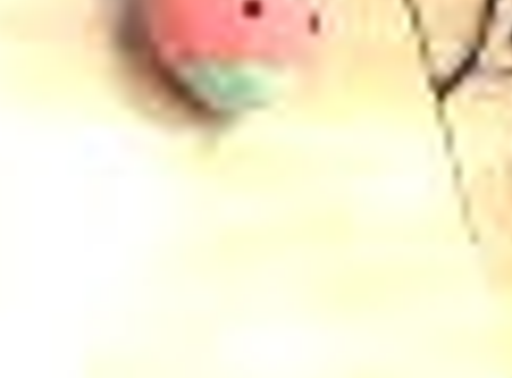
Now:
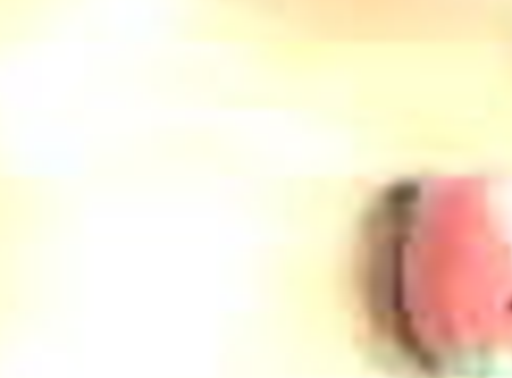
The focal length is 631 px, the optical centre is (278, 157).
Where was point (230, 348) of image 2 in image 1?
out of view
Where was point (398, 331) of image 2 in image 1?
[158, 73]
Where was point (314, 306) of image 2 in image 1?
[59, 53]
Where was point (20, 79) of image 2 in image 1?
out of view
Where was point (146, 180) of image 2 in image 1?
out of view
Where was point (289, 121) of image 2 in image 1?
out of view
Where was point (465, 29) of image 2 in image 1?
out of view
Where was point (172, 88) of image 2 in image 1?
out of view
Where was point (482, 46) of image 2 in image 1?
out of view
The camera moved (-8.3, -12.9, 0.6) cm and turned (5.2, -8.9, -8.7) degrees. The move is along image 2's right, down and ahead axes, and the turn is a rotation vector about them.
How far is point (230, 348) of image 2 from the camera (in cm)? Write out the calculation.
Same point in image 1: out of view, so can't triangulate
Depth ≈ 33.3 cm
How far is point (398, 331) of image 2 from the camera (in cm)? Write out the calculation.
Same point in image 1: (158, 73)
Lens distortion: small
Without the rotation = (158, 73) rotated by (-5.2, 8.9, 8.7) degrees = (267, 122)
Parallax in y = 122 - 331 = -209 px
Pixels from centre = 122 - 157 = -35 px
Depth = (focal length * move down - pixels from centre * move ahead) / parallax = (631 * (-12.9) - (-35) * 0.6) / (-209) = (-8139.9 - (-21)) / (-209) = -8118.9 / (-209) = 38.8 cm
